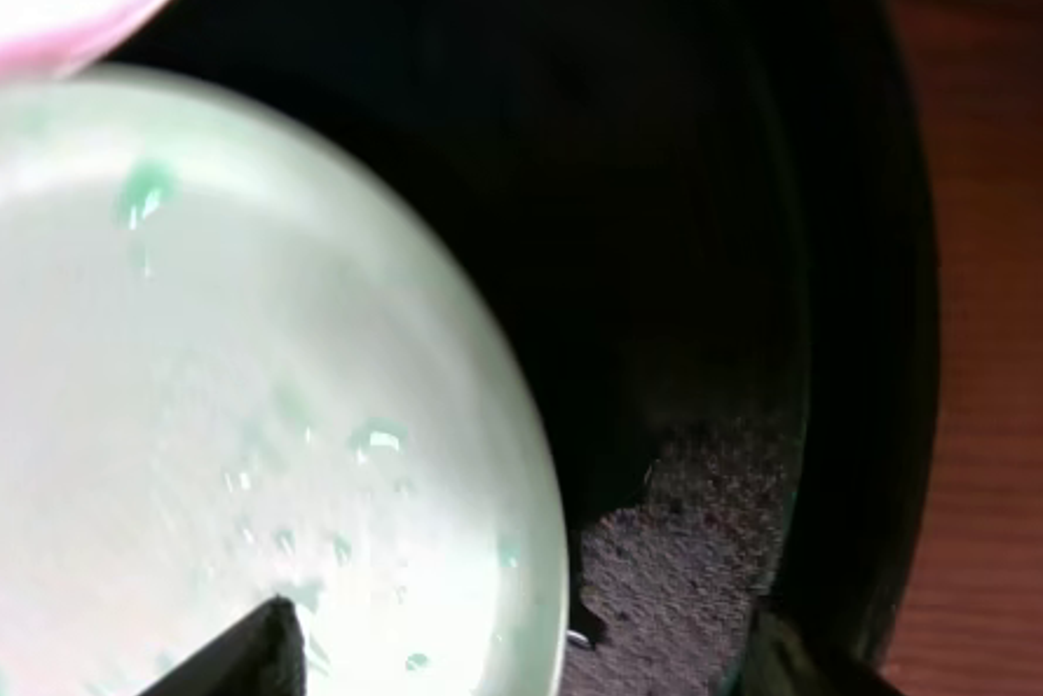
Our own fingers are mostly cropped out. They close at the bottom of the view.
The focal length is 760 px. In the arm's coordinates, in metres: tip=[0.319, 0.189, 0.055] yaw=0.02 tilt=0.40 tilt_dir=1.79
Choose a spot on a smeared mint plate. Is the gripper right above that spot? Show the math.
Smeared mint plate: pixel (172, 437)
Where the gripper would land: (538, 547)
Error right in the image ≈ -0.077 m
Error up in the image ≈ 0.021 m
Image right, in the arm's axes = (cos(yaw), sin(yaw)) = (cos(0.02), sin(0.02)) = (1.000, 0.020)
Image up, in the arm's axes = (-sin(yaw), cos(yaw)) = (-0.020, 1.000)
Move = error right × image right + error up × image up = -0.077 × (1.000, 0.020) + 0.021 × (-0.020, 1.000) = (-0.077, 0.019) m
Target = tip + move = (0.319, 0.189) + (-0.077, 0.019) = (0.242, 0.208) m
Length of the move = √((-0.077)² + 0.019²) = 0.079 m
Lined up (within 0.02 m)? 0.079 ≥ 0.02, so no
